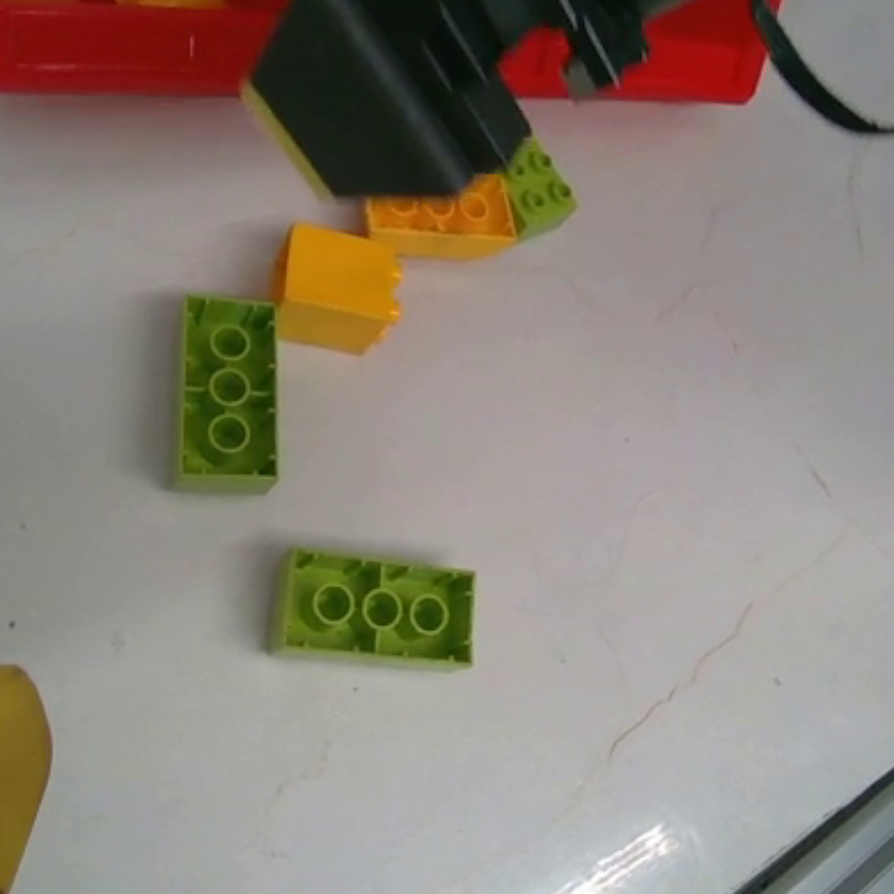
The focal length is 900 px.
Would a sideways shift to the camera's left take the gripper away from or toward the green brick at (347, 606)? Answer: toward
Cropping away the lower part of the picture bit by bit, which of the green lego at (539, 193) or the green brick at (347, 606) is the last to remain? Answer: the green lego
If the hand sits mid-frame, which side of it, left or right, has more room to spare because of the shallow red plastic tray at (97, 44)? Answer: right
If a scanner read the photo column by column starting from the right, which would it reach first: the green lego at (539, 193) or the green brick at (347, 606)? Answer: the green lego
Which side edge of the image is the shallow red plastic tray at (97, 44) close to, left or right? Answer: left
